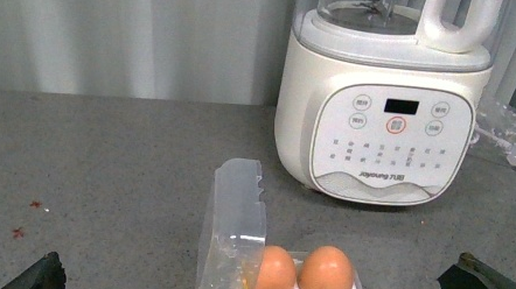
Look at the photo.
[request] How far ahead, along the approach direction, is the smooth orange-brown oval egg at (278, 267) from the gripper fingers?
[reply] 19.1 cm
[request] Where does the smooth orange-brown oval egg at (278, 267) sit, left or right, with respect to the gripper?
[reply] right
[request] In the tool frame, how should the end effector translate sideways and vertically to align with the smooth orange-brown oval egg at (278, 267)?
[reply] 4.1 cm right, 16.8 cm down
